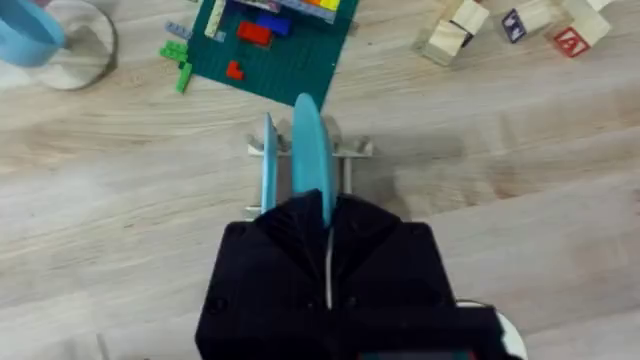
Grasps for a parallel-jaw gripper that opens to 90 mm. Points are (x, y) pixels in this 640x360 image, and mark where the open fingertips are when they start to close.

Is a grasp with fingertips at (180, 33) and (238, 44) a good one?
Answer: No

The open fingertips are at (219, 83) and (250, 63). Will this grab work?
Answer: Yes

